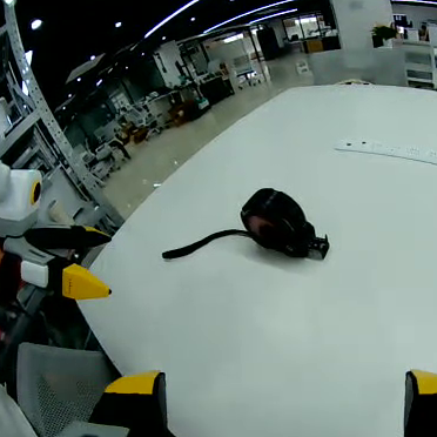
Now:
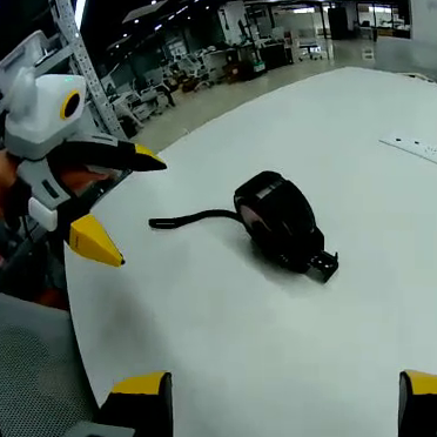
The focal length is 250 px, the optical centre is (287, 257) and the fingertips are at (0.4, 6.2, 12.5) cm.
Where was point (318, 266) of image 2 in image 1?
[315, 248]
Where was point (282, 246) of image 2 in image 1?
[287, 239]
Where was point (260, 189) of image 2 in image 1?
[262, 201]
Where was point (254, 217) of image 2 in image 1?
[261, 223]
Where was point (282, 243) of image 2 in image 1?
[287, 237]
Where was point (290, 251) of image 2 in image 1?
[293, 242]
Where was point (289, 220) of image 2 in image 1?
[289, 217]
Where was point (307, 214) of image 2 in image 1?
[299, 212]
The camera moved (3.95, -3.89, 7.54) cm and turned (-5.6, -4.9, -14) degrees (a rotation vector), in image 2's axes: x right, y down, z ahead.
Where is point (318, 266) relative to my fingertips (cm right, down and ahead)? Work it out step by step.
In image 1: (315, 248)
Lens distortion: small
With the camera's turn undone = (315, 248) rotated by (5.6, 4.9, 14) degrees = (341, 233)
Disparity in y = 233 − 266 = -33 px
Pixels from centre = 233 − 257 = -24 px
Depth = (focal length × move down − pixels from centre × move ahead) / disparity = (250 × (-3.89) − (-24) × 7.54) / (-33) = (-972.5 − (-180.96)) / (-33) = -791.54 / (-33) = 24.0 cm
Right of the camera = (x − centre x) × depth / focal length = (318 − 287) × 24.0 / 250 = 3.0 cm
Down from the camera = (y − centre y) × depth / focal length = (266 − 257) × 24.0 / 250 = 0.9 cm
Offset = (right, down, depth) − fingertips = (3.0, 0.9, 24.0) − (0.4, 6.2, 12.5) = (2.6, -5.3, 11.5) cm
Between the fingers? no
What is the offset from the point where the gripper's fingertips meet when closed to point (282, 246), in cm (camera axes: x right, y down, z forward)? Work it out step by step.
In image 1: (287, 239)
Lens distortion: small
With the camera's turn undone = (287, 239) rotated by (5.6, 4.9, 14) degrees = (316, 217)
Disparity in x = 316 − 282 = 34 px
Pixels from centre = 316 − 287 = 29 px
Depth = (focal length × move right − pixels from centre × move ahead) / disparity = (250 × 3.95 − 29 × 7.54) / 34 = (987.5 − 218.66) / 34 = 768.84 / 34 = 22.6 cm
Right of the camera = (x − centre x) × depth / focal length = (282 − 287) × 22.6 / 250 = -0.5 cm
Down from the camera = (y − centre y) × depth / focal length = (246 − 257) × 22.6 / 250 = -1.0 cm
Offset = (right, down, depth) − fingertips = (-0.5, -1.0, 22.6) − (0.4, 6.2, 12.5) = (-0.9, -7.2, 10.1) cm
Between the fingers? no
